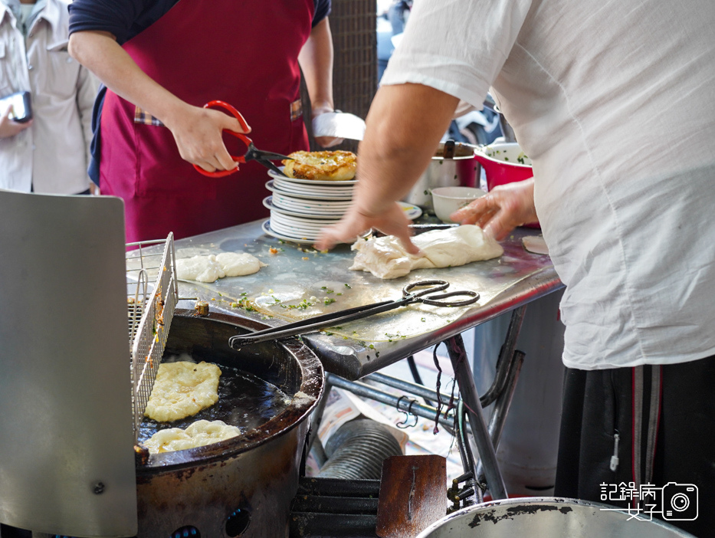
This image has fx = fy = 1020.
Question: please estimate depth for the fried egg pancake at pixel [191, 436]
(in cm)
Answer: About 127.7 cm.

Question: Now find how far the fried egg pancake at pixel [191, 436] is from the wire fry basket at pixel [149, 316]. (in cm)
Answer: Approximately 16.1 cm.

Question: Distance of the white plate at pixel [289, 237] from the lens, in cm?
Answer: 182.0 cm or so.

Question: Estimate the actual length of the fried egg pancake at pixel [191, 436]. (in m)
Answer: That's around 0.119 m.

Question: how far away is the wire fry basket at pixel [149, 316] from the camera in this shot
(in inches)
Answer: 49.3 in from the camera.

